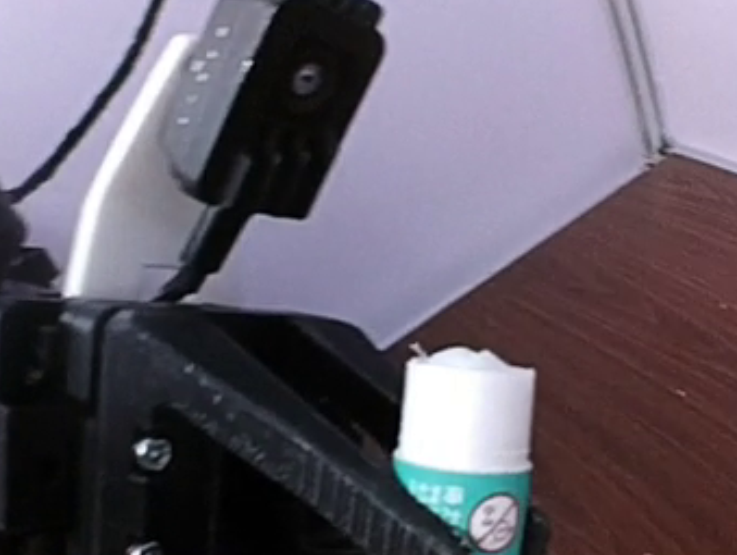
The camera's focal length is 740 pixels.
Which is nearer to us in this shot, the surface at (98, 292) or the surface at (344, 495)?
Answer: the surface at (344, 495)
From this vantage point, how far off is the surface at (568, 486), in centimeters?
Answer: 52.5 cm
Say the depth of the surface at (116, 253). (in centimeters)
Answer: 16.0 cm
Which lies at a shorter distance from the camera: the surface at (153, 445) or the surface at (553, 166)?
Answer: the surface at (153, 445)
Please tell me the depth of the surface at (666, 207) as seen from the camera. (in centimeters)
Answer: 76.0 cm
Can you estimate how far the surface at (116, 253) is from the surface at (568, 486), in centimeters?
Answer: 45.0 cm
